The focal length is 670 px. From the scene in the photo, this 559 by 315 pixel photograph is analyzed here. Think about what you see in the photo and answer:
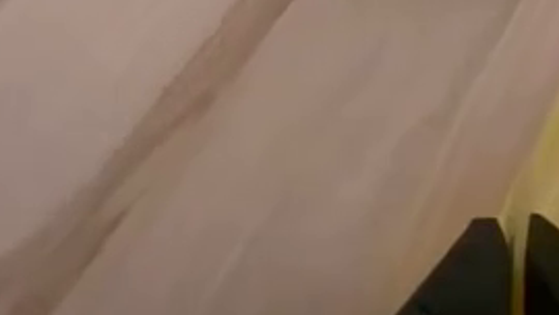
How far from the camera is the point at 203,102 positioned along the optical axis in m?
0.150

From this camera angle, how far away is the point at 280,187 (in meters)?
0.145

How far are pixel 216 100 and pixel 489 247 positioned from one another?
0.078m

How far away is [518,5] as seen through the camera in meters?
0.162

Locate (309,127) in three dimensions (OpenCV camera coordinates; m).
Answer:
(0.007, -0.007, 0.149)

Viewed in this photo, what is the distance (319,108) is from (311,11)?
24 millimetres

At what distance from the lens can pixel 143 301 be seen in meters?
0.137

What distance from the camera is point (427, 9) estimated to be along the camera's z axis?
0.525 ft

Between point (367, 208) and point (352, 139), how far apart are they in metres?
0.016

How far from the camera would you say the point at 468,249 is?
0.288ft

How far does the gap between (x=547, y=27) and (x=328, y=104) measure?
6.1cm

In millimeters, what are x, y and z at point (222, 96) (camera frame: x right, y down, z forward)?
(-11, -13, 150)

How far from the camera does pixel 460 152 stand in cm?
14.9

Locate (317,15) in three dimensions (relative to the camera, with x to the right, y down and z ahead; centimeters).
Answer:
(0.9, -3.3, 15.8)

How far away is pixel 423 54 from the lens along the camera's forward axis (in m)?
0.156

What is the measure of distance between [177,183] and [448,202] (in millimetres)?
57

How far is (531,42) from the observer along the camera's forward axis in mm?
159

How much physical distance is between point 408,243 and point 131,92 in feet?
0.218
